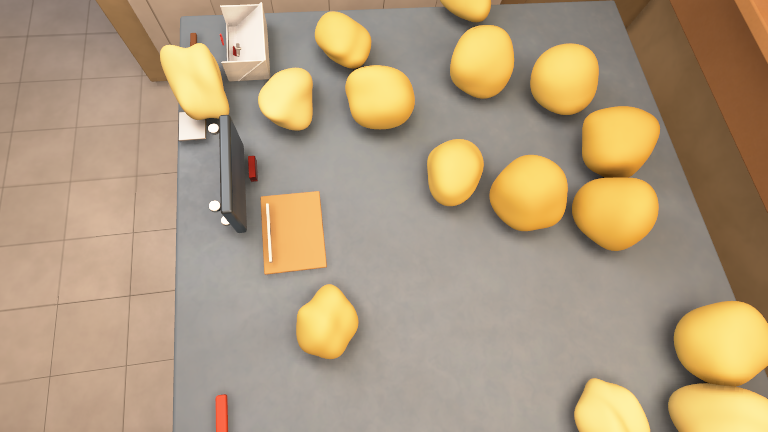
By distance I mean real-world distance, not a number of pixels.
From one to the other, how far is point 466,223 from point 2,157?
2.287 m

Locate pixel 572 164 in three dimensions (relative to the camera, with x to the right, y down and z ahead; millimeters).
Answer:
(607, -166, 1341)

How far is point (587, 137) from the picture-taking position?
125.1 centimetres

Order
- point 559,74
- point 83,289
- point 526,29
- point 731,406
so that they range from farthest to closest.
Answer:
point 83,289 → point 526,29 → point 559,74 → point 731,406

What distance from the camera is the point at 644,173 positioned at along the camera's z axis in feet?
4.444

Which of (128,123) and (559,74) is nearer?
(559,74)

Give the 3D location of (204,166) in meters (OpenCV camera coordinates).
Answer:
(-0.527, -0.145, 1.222)

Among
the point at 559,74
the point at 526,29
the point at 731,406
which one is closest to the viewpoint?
the point at 731,406

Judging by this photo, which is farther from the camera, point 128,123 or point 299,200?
point 128,123

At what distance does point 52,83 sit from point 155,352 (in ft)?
5.078

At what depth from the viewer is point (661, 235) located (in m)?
1.286

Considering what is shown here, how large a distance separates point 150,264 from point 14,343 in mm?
607

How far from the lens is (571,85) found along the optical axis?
1.265m

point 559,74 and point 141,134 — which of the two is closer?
point 559,74

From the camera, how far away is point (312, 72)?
1365mm

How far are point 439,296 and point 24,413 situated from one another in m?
1.806

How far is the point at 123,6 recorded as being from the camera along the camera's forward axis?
1.790m

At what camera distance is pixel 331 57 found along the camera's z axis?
1.328m

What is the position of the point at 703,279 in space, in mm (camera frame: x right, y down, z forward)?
(959, 191, 1250)

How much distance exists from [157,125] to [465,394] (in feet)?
6.584

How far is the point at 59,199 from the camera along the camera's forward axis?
200.1 cm

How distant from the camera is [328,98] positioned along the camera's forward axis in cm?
133.8

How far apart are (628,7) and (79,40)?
2997 mm
